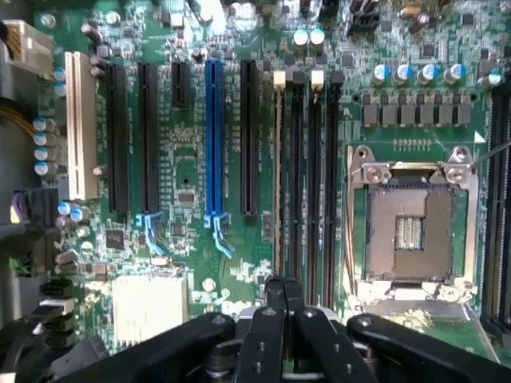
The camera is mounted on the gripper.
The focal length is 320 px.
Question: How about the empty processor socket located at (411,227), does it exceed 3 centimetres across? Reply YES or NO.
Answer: YES.

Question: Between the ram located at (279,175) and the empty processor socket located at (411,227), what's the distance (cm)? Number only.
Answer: 8.5

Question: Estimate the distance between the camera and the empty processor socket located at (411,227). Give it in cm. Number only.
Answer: 18.6

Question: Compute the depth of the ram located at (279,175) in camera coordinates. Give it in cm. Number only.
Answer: 18.8

